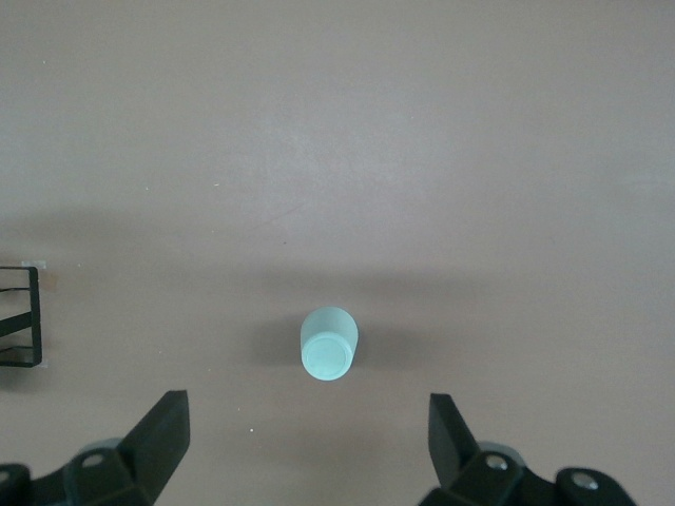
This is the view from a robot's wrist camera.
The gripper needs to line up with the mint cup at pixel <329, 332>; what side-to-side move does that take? 0.2 centimetres to the right
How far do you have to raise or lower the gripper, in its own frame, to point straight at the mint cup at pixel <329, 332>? 5.8 centimetres down
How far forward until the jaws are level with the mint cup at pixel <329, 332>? 27.7 centimetres
